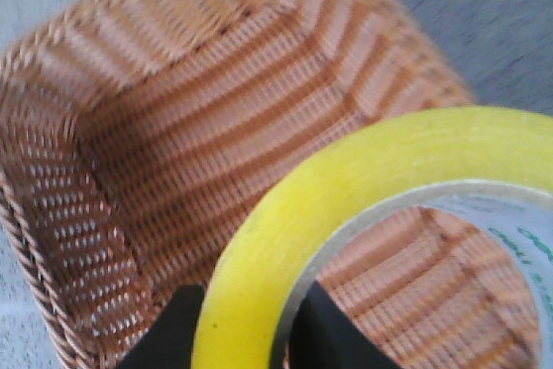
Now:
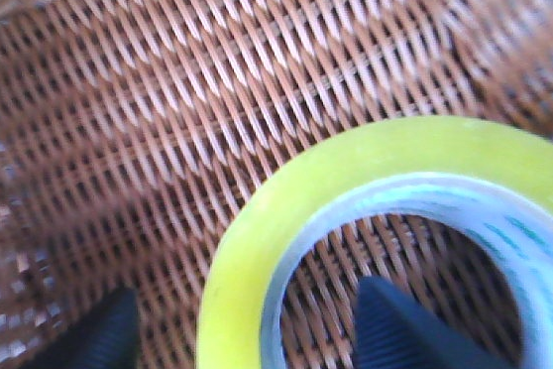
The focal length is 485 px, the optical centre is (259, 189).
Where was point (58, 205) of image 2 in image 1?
[140, 203]
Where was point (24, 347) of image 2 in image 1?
[130, 279]
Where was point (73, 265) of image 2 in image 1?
[152, 234]
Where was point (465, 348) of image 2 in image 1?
on the gripper
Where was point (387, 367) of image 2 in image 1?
on the gripper
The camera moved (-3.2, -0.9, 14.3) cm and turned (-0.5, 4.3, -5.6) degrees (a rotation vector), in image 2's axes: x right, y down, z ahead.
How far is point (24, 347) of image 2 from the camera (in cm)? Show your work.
Match in image 1: (130, 279)
Lens distortion: small
Corrected for the turn = (130, 279) rotated by (0.5, -4.3, 5.6) degrees = (82, 262)
Disparity in y = 262 - 347 = -85 px
Pixels from centre = 262 - 189 = 73 px
Depth = (focal length * move down - pixels from centre * move ahead) / disparity = (485 * (-0.9) - 73 * 14.3) / (-85) = (-436.5 - 1043.9) / (-85) = -1480.4 / (-85) = 17.4 cm
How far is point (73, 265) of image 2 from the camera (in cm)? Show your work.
Match in image 1: (152, 234)
Lens distortion: small
Corrected for the turn = (152, 234) rotated by (0.5, -4.3, 5.6) degrees = (109, 218)
Disparity in y = 218 - 265 = -47 px
Pixels from centre = 218 - 189 = 29 px
Depth = (focal length * move down - pixels from centre * move ahead) / disparity = (485 * (-0.9) - 29 * 14.3) / (-47) = (-436.5 - 414.7) / (-47) = -851.2 / (-47) = 18.1 cm
